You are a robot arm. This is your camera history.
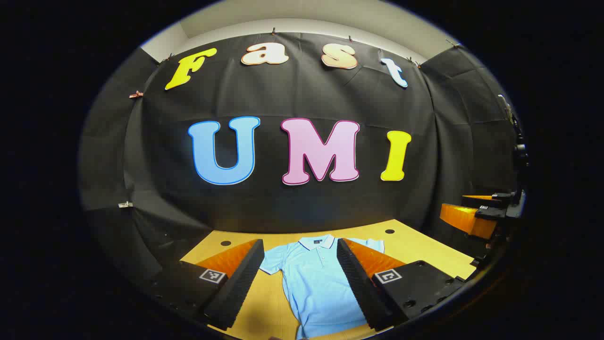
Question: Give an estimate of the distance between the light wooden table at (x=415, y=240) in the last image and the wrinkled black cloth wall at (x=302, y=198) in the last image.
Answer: 620mm

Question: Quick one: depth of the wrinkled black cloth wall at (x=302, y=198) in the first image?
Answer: 680mm

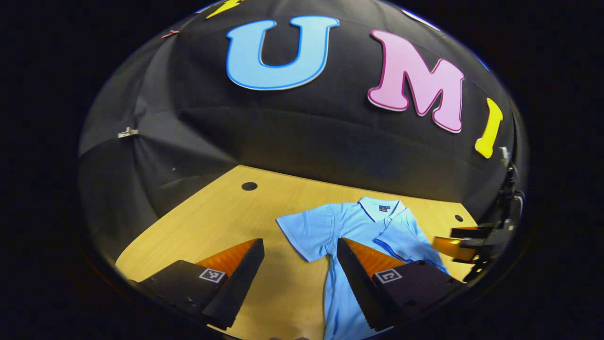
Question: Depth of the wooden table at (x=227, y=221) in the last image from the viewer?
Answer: 321mm

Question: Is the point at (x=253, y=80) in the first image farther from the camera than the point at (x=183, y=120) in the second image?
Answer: yes

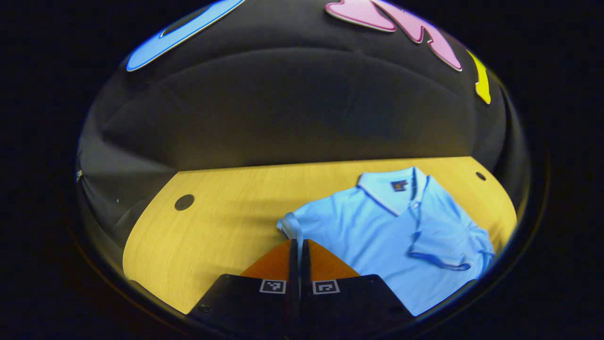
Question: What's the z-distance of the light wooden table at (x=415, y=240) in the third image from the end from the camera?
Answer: 519mm

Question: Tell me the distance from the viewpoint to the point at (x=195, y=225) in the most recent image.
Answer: 189mm

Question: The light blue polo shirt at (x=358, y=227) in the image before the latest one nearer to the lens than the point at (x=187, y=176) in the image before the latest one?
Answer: yes

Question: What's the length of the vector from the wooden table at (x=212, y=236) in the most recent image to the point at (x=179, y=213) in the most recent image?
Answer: 114mm

